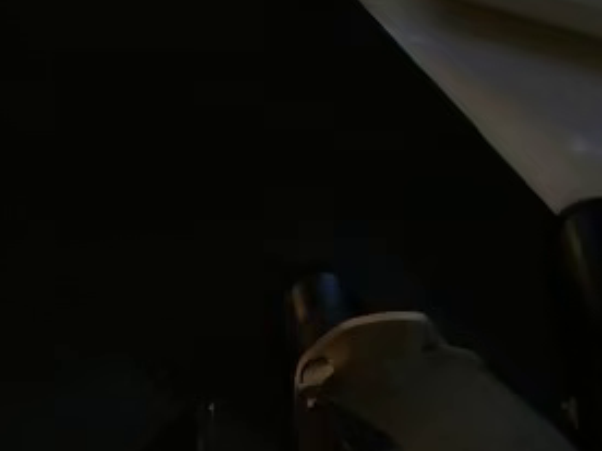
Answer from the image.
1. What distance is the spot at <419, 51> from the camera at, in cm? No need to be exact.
62
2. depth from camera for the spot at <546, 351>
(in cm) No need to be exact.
62
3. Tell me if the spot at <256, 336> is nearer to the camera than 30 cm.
no
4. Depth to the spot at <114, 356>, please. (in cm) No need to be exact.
54
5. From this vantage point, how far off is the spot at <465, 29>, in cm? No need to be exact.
62
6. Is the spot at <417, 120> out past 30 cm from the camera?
yes
